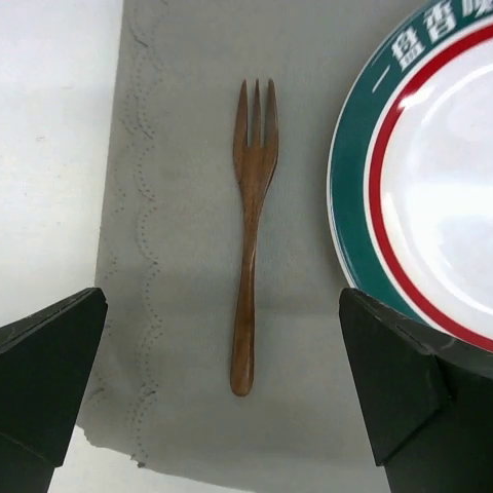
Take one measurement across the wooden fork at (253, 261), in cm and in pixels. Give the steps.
Actual size: about 15.7 cm
Opposite edges: (252, 384), (256, 82)
Size in the image = sqrt((256 - 252)^2 + (384 - 82)^2) = 302 px
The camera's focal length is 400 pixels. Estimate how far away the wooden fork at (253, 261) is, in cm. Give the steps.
Depth = focal length * actual size / size in the image = 400 * 15.7 / 302 = 20.8 cm
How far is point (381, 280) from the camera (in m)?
0.188
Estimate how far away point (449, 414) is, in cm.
7.3
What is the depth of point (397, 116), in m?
0.193
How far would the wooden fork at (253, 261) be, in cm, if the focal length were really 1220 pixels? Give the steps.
Depth = focal length * actual size / size in the image = 1220 * 15.7 / 302 = 63.4 cm
